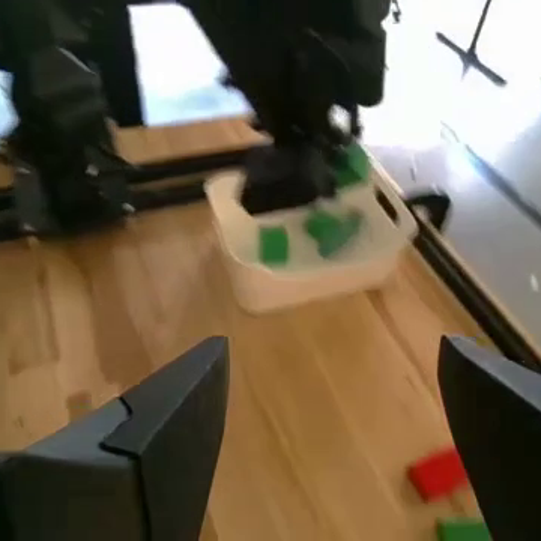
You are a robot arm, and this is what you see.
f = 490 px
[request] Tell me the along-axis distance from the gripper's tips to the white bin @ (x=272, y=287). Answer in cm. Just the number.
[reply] 35.1
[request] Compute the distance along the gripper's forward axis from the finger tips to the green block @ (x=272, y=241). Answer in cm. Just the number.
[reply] 42.9
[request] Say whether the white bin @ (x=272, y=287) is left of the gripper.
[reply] Yes
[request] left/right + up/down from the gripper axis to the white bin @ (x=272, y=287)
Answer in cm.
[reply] left by 3.3 and down by 12.9
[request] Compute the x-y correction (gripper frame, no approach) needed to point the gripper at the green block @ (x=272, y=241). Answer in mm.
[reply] left by 36 and down by 105
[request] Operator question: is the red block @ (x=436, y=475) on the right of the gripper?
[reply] Yes
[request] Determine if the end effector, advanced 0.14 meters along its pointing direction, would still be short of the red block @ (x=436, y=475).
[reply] Yes
